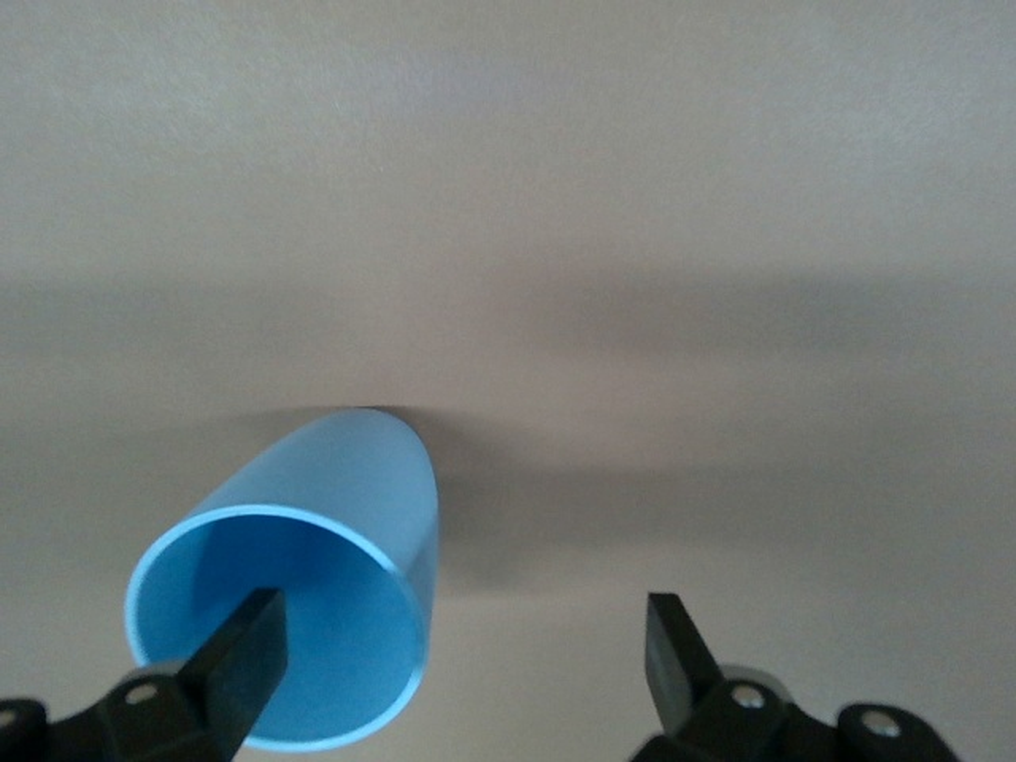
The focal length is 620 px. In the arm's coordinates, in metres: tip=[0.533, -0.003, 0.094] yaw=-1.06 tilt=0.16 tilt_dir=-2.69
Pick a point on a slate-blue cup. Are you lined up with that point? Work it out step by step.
Slate-blue cup: pixel (326, 519)
Spot straight below the gripper: (485, 462)
Offset right in the image ≈ -0.035 m
Offset up in the image ≈ 0.030 m (measured in the arm's xy plane; from this camera angle, the point appears below the landing spot)
Image right, in the arm's axes = (cos(yaw), sin(yaw)) = (cos(-1.06), sin(-1.06)) = (0.489, -0.872)
Image up, in the arm's axes = (-sin(yaw), cos(yaw)) = (0.872, 0.489)
Move = offset right · image right + offset up · image up = -0.035 · (0.489, -0.872) + 0.030 · (0.872, 0.489) = (0.009, 0.045) m
Goal = tip + move = (0.533, -0.003) + (0.009, 0.045) = (0.542, 0.042) m
Distance to move = √(0.009² + 0.045²) = 0.046 m
Lined up (within 0.02 m)? 0.046 ≥ 0.02, so no
